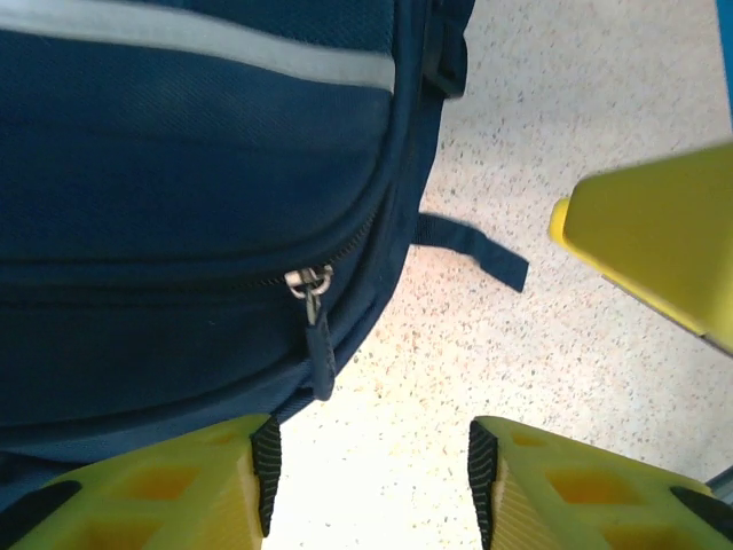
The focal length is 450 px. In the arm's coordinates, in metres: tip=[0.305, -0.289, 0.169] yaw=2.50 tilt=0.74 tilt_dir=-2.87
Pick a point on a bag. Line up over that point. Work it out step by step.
Bag: pixel (214, 160)
Where the gripper would land: (283, 393)
Error right in the picture ~ -0.028 m
Error up in the picture ~ 0.065 m
Picture right, in the arm's axes = (cos(yaw), sin(yaw)) = (cos(2.50), sin(2.50)) = (-0.801, 0.598)
Picture up, in the arm's axes = (-sin(yaw), cos(yaw)) = (-0.598, -0.801)
Move = error right * picture right + error up * picture up = -0.028 * (-0.801, 0.598) + 0.065 * (-0.598, -0.801) = (-0.016, -0.069) m
Target = tip + move = (0.305, -0.289) + (-0.016, -0.069) = (0.289, -0.358) m
Distance to move = sqrt((-0.016)**2 + (-0.069)**2) = 0.071 m
Lined up before the move (within 0.02 m)? 0.071 >= 0.02, so no
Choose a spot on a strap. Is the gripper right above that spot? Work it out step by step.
Strap: pixel (439, 232)
Where the gripper would land: (283, 393)
Error right in the picture ~ 0.127 m
Error up in the picture ~ 0.080 m
Picture right, in the arm's axes = (cos(yaw), sin(yaw)) = (cos(2.50), sin(2.50)) = (-0.801, 0.598)
Picture up, in the arm's axes = (-sin(yaw), cos(yaw)) = (-0.598, -0.801)
Move = error right * picture right + error up * picture up = 0.127 * (-0.801, 0.598) + 0.080 * (-0.598, -0.801) = (-0.150, 0.012) m
Target = tip + move = (0.305, -0.289) + (-0.150, 0.012) = (0.155, -0.277) m
Distance to move = sqrt((-0.150)**2 + 0.012**2) = 0.150 m
Lined up (within 0.02 m)? 0.150 >= 0.02, so no
